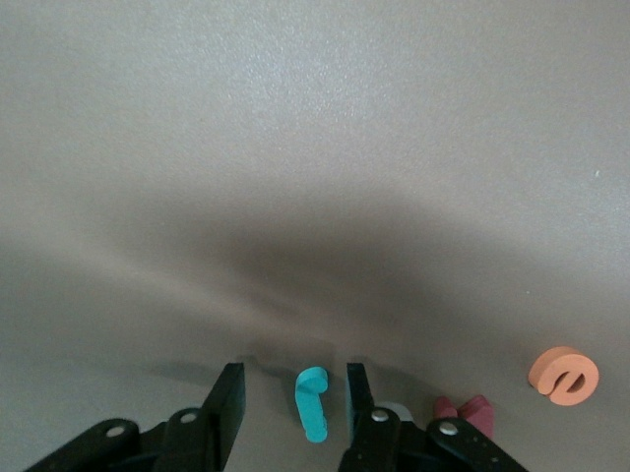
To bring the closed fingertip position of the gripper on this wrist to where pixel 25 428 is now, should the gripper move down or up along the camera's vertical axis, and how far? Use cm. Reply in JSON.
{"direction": "down", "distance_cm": 2.2}

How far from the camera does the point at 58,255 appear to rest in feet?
0.503

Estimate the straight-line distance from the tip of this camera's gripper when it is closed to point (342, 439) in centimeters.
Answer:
3.9

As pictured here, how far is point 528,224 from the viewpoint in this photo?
15.6cm

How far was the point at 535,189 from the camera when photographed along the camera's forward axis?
15.3cm

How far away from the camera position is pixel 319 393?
168 mm

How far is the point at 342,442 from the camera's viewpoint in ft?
0.582

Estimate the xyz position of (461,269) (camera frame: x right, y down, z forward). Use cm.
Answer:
(6.0, 1.2, 15.9)

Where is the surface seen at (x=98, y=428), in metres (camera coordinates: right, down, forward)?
(-0.062, 0.053, 0.107)

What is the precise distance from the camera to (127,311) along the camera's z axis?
0.159 meters

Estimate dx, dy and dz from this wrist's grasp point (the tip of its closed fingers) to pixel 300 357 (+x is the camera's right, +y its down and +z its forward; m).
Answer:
(0.003, -0.011, 0.002)

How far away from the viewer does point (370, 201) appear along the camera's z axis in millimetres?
152

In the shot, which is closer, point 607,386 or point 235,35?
point 235,35

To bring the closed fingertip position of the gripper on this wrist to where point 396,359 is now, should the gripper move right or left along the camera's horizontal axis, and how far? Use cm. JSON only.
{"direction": "right", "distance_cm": 4.5}

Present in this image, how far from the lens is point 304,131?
14.5 centimetres

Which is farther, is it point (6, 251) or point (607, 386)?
point (607, 386)

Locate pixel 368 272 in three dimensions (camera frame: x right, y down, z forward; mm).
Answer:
(21, 14, 159)

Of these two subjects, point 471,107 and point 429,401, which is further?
point 429,401

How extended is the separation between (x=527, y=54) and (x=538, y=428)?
0.165 meters

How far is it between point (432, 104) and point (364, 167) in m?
0.035

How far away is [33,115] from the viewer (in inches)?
5.55

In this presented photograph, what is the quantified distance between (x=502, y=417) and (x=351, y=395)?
0.300 ft

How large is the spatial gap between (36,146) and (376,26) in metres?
0.135

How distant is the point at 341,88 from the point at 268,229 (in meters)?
0.061

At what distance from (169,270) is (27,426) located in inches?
3.97
